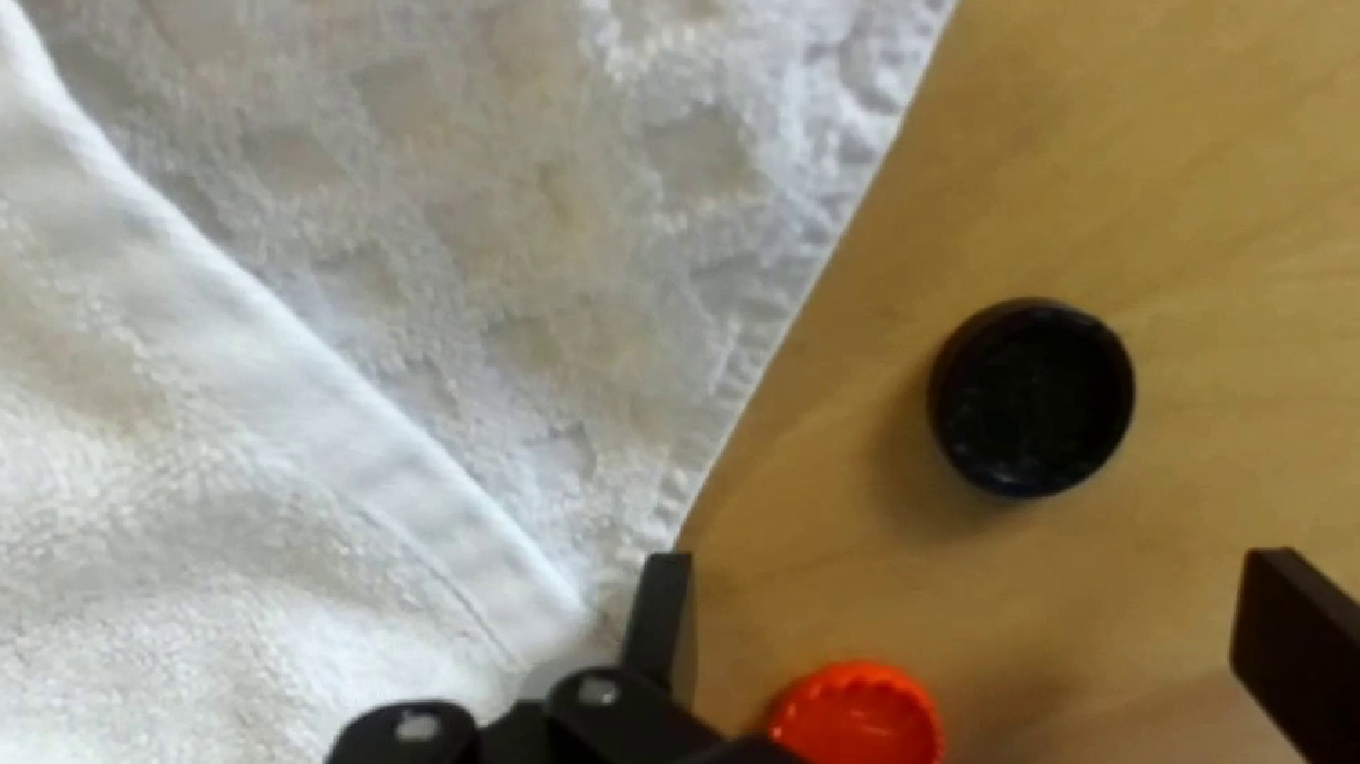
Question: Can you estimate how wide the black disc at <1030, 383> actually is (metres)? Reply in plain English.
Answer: From the image, the width of the black disc at <1030, 383> is estimated at 0.032 m.

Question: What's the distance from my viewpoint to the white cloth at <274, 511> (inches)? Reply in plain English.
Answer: The distance between the lens and the white cloth at <274, 511> is 5.4 in.

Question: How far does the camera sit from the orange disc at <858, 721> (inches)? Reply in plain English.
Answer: The z-distance from the camera to the orange disc at <858, 721> is 7.0 in.

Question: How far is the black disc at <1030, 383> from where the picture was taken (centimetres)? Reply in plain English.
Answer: Measured from the camera, the black disc at <1030, 383> is 15.4 cm away.

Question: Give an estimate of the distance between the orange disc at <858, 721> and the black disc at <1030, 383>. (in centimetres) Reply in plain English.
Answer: Measured in 3D, the distance from the orange disc at <858, 721> to the black disc at <1030, 383> is 6.6 cm.

